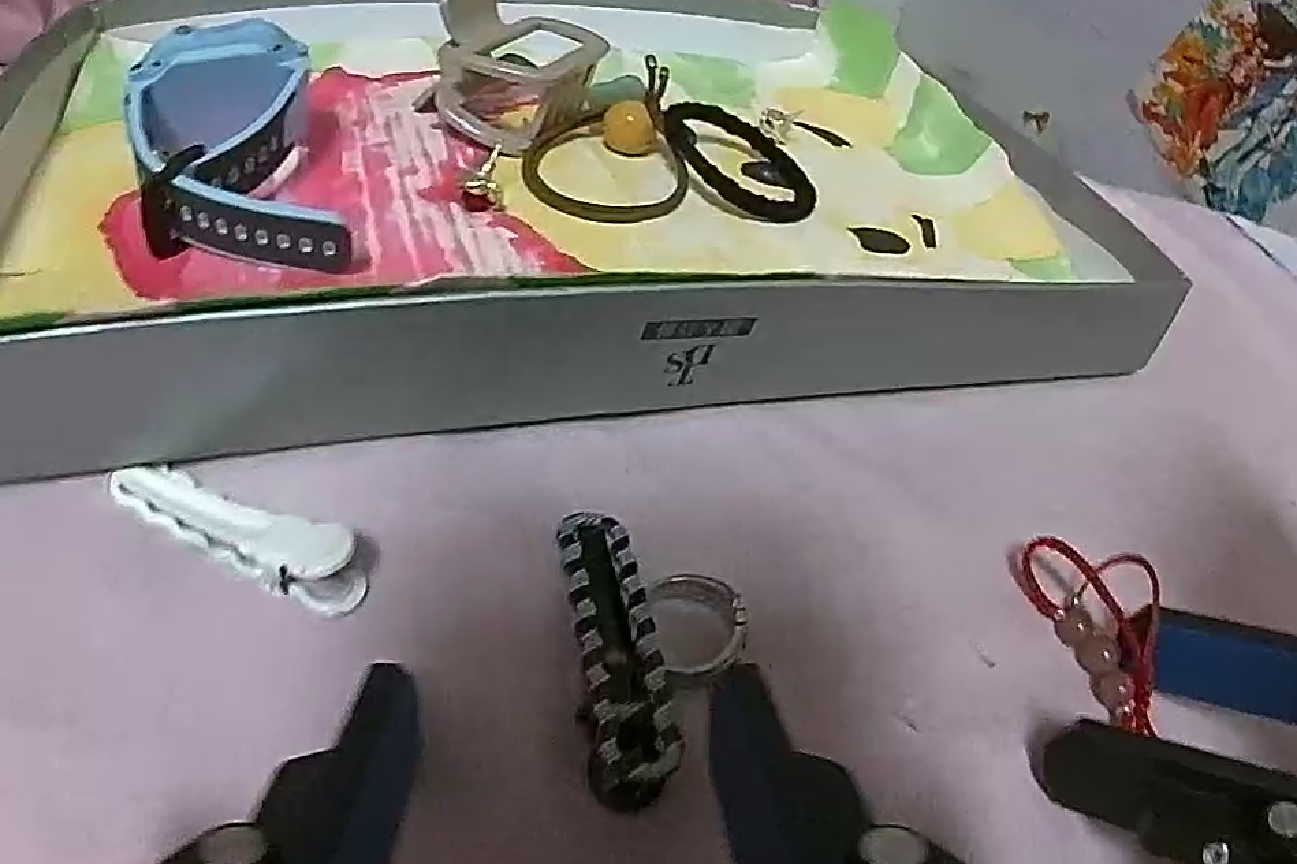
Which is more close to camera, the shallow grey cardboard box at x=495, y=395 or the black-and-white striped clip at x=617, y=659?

black-and-white striped clip

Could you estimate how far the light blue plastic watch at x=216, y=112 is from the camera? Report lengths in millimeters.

217

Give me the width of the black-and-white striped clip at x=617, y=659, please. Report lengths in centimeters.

1.4

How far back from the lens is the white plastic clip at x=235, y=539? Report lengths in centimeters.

13.9

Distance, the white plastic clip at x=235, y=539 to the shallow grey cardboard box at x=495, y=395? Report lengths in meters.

0.056

